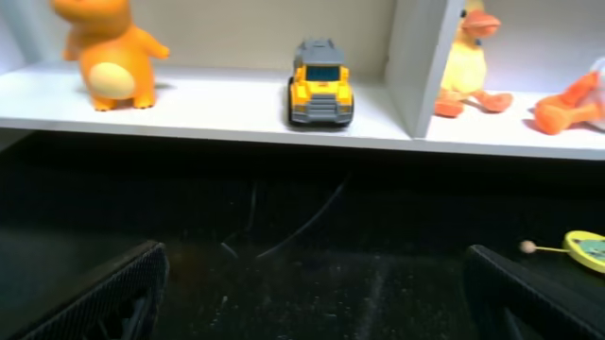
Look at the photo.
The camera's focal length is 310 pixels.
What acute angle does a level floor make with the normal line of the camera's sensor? 35 degrees
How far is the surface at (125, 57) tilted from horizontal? 79 degrees
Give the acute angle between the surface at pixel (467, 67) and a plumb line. 26 degrees
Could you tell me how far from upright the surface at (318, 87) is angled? 65 degrees
